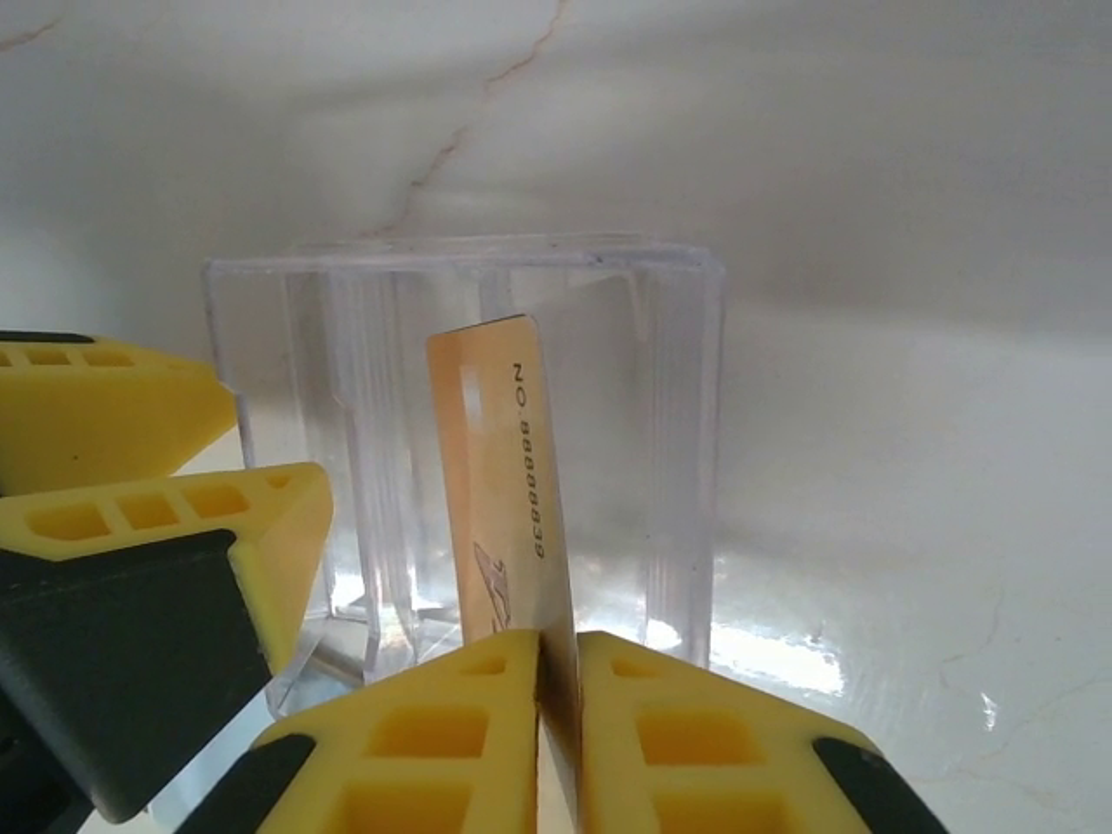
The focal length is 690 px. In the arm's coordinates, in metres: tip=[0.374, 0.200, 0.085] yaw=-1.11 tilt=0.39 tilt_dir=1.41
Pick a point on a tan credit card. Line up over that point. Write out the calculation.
Tan credit card: at (534, 582)
Spot straight below the gripper: (658, 493)
Error right in the picture: about -0.005 m
Error up in the picture: about 0.011 m, ignoring height (the point only appears below the landing spot because of the viewpoint)
Picture right, in the arm's axes = (cos(yaw), sin(yaw)) = (cos(-1.11), sin(-1.11)) = (0.445, -0.896)
Picture up, in the arm's axes = (-sin(yaw), cos(yaw)) = (0.896, 0.445)
Move = error right * picture right + error up * picture up = -0.005 * (0.445, -0.896) + 0.011 * (0.896, 0.445) = (0.008, 0.009) m
New position = tip + move = (0.374, 0.200) + (0.008, 0.009) = (0.382, 0.209) m
Length of the move = sqrt(0.008^2 + 0.009^2) = 0.012 m
Lined up before the move (within 0.02 m)? 0.012 < 0.02, so yes
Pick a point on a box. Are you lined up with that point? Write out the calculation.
Box: at (322, 329)
Spot straight below the gripper: (658, 493)
Error right in the picture: about -0.090 m
Error up in the picture: about 0.034 m
Picture right, in the arm's axes = (cos(yaw), sin(yaw)) = (cos(-1.11), sin(-1.11)) = (0.445, -0.896)
Picture up, in the arm's axes = (-sin(yaw), cos(yaw)) = (0.896, 0.445)
Move = error right * picture right + error up * picture up = -0.090 * (0.445, -0.896) + 0.034 * (0.896, 0.445) = (-0.010, 0.096) m
New position = tip + move = (0.374, 0.200) + (-0.010, 0.096) = (0.364, 0.296) m
Length of the move = sqrt((-0.010)^2 + 0.096^2) = 0.097 m
Lined up (within 0.02 m)? 0.097 >= 0.02, so no
